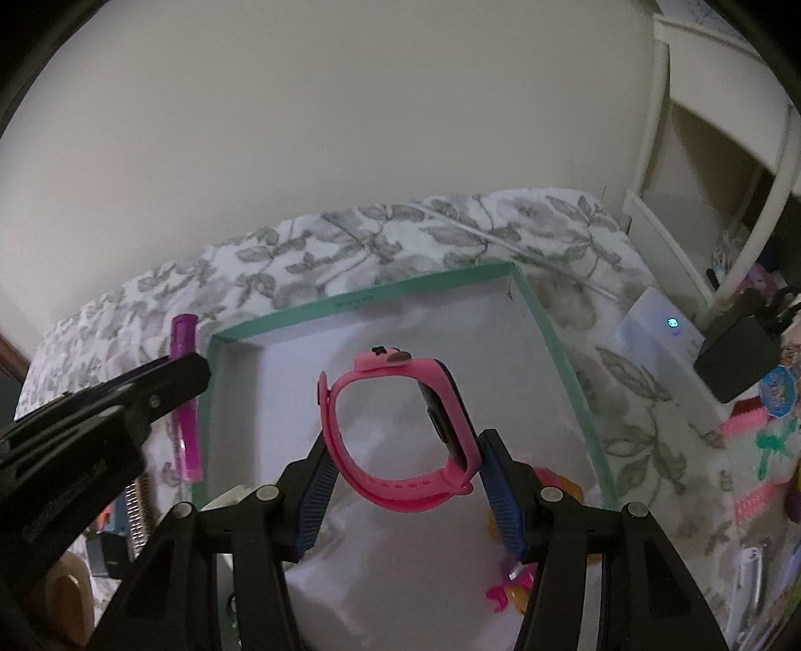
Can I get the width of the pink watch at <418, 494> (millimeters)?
47
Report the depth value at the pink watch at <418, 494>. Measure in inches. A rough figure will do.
4
